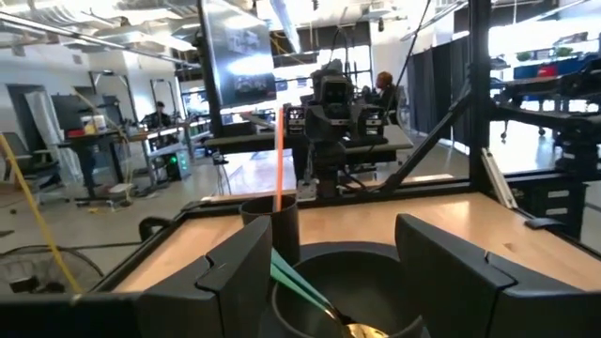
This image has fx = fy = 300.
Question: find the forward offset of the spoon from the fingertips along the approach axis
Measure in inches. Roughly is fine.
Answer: approx. 7 inches

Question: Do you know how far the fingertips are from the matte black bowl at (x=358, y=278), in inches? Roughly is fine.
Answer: approx. 11 inches

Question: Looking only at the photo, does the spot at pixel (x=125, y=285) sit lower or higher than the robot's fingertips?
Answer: lower

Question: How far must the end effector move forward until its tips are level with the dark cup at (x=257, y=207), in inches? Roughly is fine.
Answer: approx. 13 inches

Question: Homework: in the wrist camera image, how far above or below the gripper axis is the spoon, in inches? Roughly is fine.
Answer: 6 inches down

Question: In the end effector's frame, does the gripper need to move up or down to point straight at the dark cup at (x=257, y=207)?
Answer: down

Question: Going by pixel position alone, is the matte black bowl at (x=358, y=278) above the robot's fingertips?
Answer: no

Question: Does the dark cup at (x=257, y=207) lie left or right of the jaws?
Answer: left

